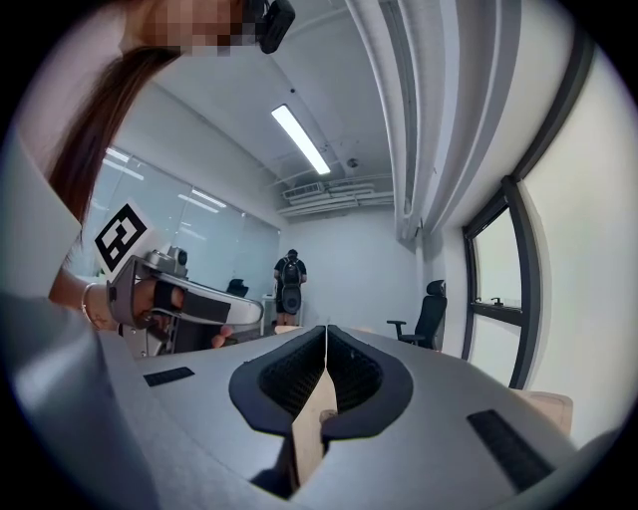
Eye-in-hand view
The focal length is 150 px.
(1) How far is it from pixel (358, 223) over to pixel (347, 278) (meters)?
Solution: 1.15 m.
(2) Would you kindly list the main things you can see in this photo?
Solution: I can see a gripper, two people, a black-and-white square marker, an office chair, a window, ceiling lights and overhead pipes.
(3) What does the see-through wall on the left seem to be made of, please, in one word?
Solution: Glass
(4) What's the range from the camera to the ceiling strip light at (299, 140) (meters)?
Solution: 1.65 m.
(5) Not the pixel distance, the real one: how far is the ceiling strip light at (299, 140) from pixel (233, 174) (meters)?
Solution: 1.62 m.
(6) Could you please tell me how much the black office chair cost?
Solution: Sorry, the photo can't show that.
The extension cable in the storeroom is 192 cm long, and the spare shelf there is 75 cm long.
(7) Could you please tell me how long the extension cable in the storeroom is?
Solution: It is 192 cm long.
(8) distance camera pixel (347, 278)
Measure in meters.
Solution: 2.91 m.
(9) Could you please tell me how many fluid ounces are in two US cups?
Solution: There are 16 US fluid ounces in two US cups.
